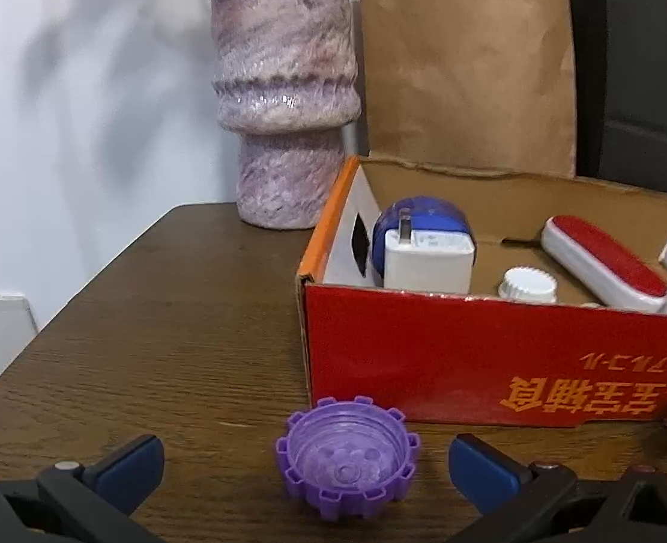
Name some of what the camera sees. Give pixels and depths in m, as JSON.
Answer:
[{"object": "white cap", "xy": [526, 284], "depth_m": 0.280}, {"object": "box", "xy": [430, 353], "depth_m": 0.172}, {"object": "purple vase", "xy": [283, 113], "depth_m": 0.346}, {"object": "white plug adapter", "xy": [427, 260], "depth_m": 0.242}, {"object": "purple ribbed cap", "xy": [347, 474], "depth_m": 0.153}, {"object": "red-and-white brush", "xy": [604, 257], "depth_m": 0.285}]

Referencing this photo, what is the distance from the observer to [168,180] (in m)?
0.522

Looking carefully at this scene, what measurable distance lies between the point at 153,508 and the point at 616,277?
30.8 cm

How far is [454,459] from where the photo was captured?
12.7cm

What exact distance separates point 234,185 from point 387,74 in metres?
0.222

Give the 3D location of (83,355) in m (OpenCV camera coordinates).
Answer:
(-0.155, 0.049, 0.244)

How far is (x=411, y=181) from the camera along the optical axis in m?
0.369

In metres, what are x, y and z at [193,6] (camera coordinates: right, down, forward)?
(-0.150, -0.303, 0.424)

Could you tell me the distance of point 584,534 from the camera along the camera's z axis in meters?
0.058

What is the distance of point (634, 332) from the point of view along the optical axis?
6.02 inches

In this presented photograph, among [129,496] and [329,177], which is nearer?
[129,496]

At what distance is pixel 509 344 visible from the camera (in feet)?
0.540

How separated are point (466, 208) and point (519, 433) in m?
0.229

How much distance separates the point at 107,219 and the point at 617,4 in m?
0.640

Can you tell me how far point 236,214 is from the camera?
45.4 centimetres

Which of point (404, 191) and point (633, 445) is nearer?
point (633, 445)

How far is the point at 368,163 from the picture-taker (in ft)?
1.200

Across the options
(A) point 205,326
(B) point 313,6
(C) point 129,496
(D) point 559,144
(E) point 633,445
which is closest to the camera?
(C) point 129,496
